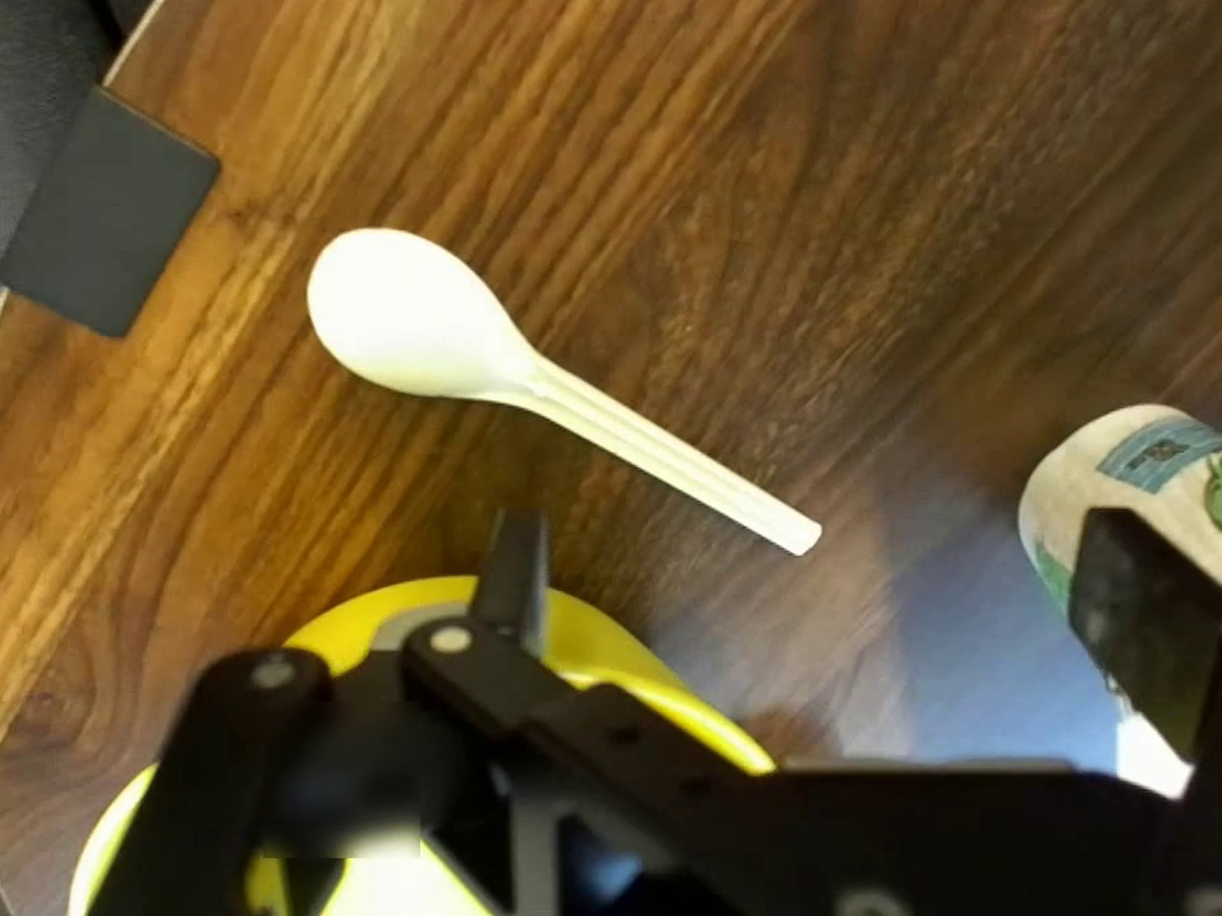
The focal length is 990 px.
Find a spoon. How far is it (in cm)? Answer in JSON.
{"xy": [408, 316], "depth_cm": 22.5}
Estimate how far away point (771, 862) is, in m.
0.073
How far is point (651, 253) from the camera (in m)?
0.231
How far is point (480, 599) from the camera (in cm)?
12.7
